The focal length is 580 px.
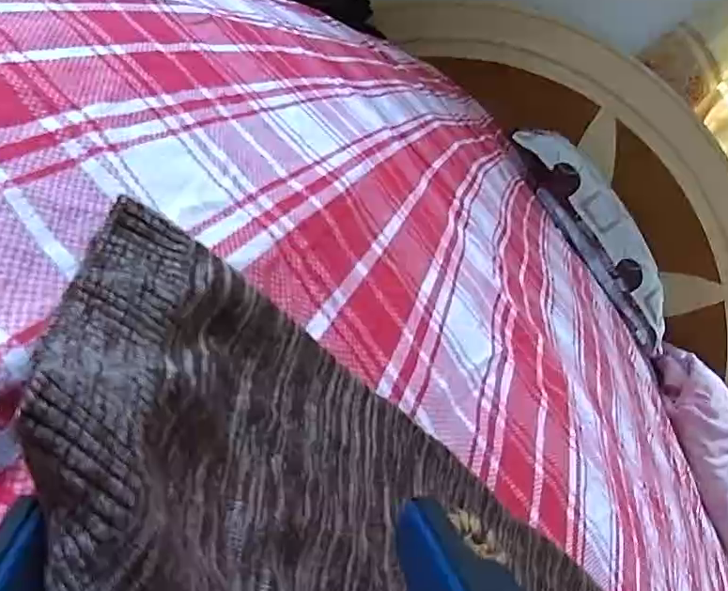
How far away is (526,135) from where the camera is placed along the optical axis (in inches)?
47.95

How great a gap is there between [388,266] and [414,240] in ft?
0.225

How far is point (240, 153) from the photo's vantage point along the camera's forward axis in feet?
0.826

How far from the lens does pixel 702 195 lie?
1.414 metres

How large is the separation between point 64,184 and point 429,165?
46.2 cm

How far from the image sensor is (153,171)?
0.189m

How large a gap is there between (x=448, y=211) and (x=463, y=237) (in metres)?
0.029

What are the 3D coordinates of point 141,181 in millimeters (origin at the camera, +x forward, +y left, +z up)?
(180, 72, 39)

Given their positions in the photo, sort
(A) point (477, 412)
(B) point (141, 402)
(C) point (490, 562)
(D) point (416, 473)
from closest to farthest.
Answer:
(C) point (490, 562) → (B) point (141, 402) → (D) point (416, 473) → (A) point (477, 412)

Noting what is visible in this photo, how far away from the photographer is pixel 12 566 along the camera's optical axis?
7.3 centimetres

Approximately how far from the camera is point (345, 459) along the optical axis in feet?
0.583

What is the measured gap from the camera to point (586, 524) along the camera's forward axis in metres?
0.333

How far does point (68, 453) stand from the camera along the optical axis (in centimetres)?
9.8

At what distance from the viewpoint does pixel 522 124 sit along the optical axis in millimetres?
1517

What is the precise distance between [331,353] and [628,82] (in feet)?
5.063

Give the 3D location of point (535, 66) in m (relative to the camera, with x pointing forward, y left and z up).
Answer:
(1.462, -0.500, 0.628)

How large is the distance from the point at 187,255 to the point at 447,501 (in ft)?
0.452

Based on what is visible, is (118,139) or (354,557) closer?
(354,557)

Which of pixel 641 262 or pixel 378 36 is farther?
pixel 378 36

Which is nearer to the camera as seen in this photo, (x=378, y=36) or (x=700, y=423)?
(x=700, y=423)

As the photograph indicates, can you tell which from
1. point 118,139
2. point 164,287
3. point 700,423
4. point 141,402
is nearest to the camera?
point 141,402

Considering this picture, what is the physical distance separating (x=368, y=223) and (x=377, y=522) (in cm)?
18.5

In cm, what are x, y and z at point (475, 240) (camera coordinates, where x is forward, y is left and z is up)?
(52.9, -10.5, 5.2)
